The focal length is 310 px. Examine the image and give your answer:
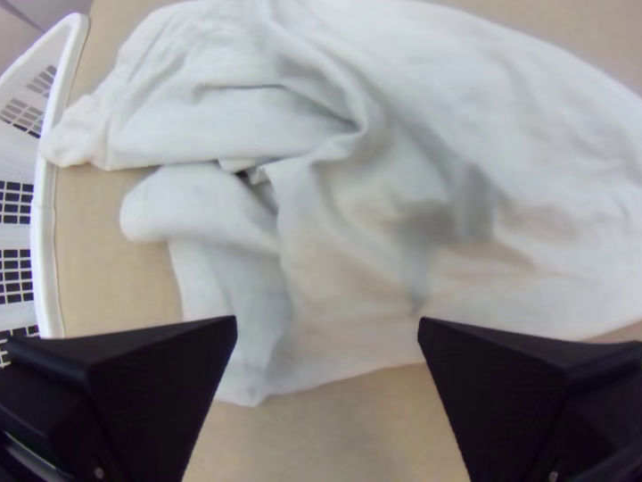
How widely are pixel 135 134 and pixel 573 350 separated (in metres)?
0.201

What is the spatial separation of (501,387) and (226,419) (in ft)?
0.496

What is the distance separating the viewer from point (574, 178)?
0.395ft

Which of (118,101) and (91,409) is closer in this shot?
(91,409)

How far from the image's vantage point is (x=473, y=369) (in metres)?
0.070

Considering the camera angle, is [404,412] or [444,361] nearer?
[444,361]

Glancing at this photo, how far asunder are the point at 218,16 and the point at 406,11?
0.358 feet

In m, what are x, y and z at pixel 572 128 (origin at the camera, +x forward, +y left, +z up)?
(0.119, -0.139, 0.063)

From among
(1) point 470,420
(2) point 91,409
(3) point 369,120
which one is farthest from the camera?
(3) point 369,120

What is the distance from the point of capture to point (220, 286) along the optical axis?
0.498 feet

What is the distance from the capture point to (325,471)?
0.142m

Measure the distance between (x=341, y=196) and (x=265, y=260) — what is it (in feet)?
0.179

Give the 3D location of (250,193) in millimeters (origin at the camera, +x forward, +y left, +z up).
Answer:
(136, 32, 22)

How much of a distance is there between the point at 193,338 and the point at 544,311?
5.93 inches

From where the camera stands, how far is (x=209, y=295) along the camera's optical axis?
0.153 m

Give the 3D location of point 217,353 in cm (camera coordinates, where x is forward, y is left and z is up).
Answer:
(9.1, 3.4, -3.6)

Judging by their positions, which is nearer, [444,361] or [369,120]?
[444,361]

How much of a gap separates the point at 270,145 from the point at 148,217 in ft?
0.230

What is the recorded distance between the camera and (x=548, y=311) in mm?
118

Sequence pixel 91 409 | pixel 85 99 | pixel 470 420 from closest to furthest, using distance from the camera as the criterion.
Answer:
pixel 91 409, pixel 470 420, pixel 85 99

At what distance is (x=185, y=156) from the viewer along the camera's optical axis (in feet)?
0.448

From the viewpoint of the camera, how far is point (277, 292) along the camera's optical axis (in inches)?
5.78

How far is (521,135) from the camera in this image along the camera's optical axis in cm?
12.5
